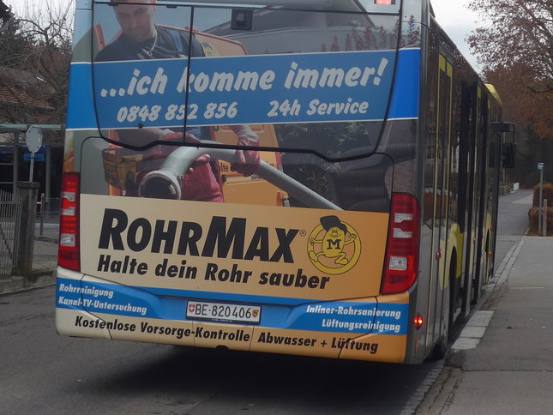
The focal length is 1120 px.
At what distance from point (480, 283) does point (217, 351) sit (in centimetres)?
630

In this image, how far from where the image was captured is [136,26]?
7.87 m

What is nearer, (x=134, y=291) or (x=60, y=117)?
(x=134, y=291)

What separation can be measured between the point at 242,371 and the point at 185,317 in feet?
5.93

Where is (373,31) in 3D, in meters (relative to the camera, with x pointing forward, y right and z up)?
(7.54, 0.66, 1.20)

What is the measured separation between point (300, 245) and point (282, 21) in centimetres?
155

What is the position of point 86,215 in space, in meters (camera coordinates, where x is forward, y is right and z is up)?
(7.95, -1.35, -0.06)

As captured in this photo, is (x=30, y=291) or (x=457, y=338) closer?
(x=457, y=338)

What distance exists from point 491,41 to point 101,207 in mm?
37808

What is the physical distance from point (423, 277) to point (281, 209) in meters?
1.17

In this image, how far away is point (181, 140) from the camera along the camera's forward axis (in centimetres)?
775

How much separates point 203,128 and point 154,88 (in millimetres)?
453

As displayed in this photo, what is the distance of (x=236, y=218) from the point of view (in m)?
7.70

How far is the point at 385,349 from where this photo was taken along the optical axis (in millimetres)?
7510

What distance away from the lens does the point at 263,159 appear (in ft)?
25.1

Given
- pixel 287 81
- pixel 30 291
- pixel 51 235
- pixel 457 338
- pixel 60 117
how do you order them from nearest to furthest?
pixel 287 81, pixel 457 338, pixel 30 291, pixel 51 235, pixel 60 117

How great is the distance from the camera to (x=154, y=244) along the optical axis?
785cm

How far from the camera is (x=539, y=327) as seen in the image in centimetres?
1285

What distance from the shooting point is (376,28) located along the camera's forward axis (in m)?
7.53

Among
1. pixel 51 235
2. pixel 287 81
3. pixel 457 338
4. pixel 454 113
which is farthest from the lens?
pixel 51 235

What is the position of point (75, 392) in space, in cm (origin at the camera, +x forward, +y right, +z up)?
(833, -148, -136)

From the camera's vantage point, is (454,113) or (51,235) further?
(51,235)

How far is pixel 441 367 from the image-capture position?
10.1 meters
